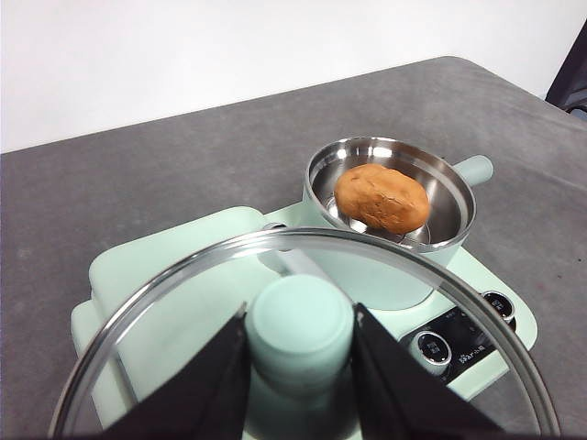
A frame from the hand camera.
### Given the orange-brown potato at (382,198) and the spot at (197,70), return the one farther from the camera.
the spot at (197,70)

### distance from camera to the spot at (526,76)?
50.9 inches

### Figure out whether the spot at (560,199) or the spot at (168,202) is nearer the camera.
the spot at (168,202)

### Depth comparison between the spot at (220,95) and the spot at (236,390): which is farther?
the spot at (220,95)

